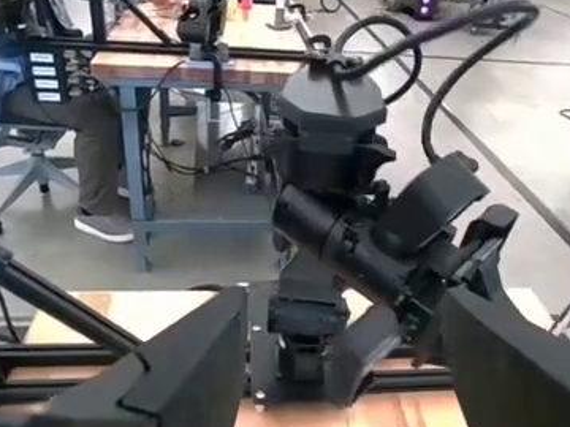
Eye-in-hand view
In three-dimensional space, how far apart are point (485, 81) and point (518, 207) (meters)? A rough figure will do. Around 2.2 meters, point to point.
Where along the depth axis is point (235, 188), counting from the camera (meters)? A rough figure will do. Maybe 2.3 meters.
From the camera's point of view, how much farther is point (485, 81) than point (81, 32) (meters)? A rough figure will do. Point (485, 81) is 2.8 meters farther back.
